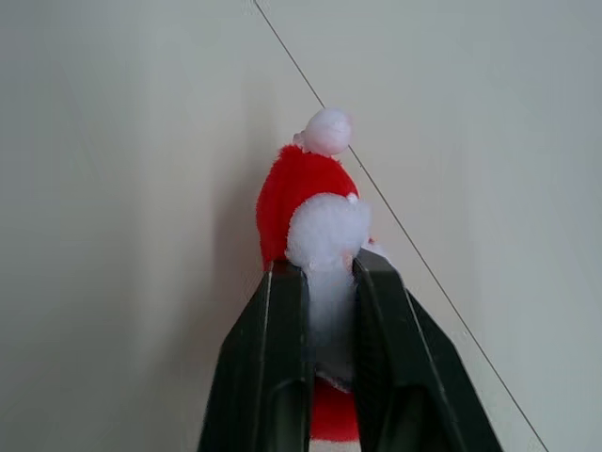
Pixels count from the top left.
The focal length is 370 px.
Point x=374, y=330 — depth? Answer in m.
Approximately 0.064 m.
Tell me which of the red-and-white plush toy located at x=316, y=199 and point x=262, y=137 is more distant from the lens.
That would be point x=262, y=137.
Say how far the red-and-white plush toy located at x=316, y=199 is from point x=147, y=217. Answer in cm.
Somewhere around 6.9 cm.
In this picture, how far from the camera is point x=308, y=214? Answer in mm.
It's about 83 mm away.
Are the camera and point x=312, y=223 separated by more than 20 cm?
no
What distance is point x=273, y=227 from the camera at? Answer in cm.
That's 9.7 cm.
